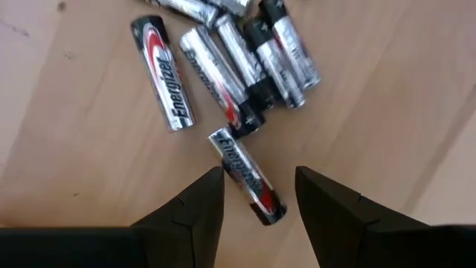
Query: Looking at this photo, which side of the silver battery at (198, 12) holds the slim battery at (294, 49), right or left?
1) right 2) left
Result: 1
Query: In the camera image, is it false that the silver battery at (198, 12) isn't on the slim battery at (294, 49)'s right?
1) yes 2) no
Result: 2
